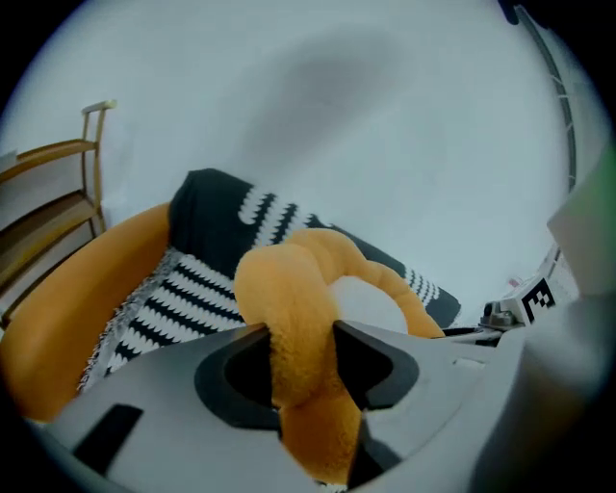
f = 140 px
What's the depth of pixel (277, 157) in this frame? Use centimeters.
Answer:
35.0 centimeters.
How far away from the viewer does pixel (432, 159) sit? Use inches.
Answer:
12.9 inches.
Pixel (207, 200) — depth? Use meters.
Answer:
0.339 meters.
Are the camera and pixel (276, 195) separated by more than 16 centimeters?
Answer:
Yes.
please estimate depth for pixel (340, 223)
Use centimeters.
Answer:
43.8 centimeters.
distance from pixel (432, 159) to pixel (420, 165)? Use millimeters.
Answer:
54 millimeters.
